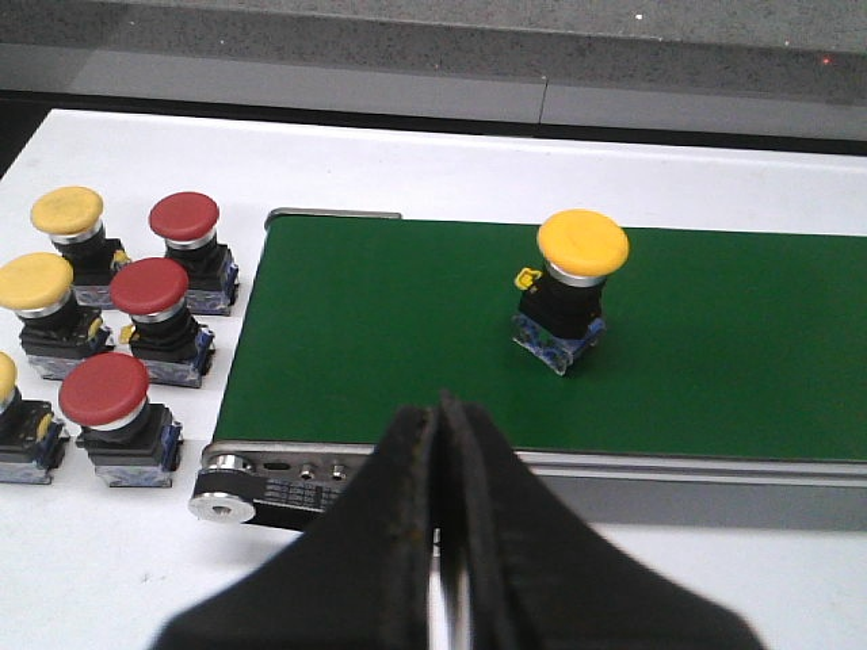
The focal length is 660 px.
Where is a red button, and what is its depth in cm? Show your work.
Position in the image: (184, 215)
Opposite edges: (149, 216), (217, 216)
Apparent size = 217 − 149 = 68 px
Real size ≈ 3.6 cm
Distance from the camera = focal length × real size ÷ apparent size = 660 × 3.6 ÷ 68 = 34.9 cm
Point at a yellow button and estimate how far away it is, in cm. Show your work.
Position in the image: (583, 243)
Opposite edges: (538, 243), (627, 243)
Apparent size = 627 − 538 = 89 px
Real size ≈ 3.7 cm
Distance from the camera = focal length × real size ÷ apparent size = 660 × 3.7 ÷ 89 = 27.4 cm
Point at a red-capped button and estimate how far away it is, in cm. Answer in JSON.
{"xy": [149, 285], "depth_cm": 33.9}
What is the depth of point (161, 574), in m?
0.32
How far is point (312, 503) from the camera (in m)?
0.28
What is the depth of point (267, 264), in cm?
36.2
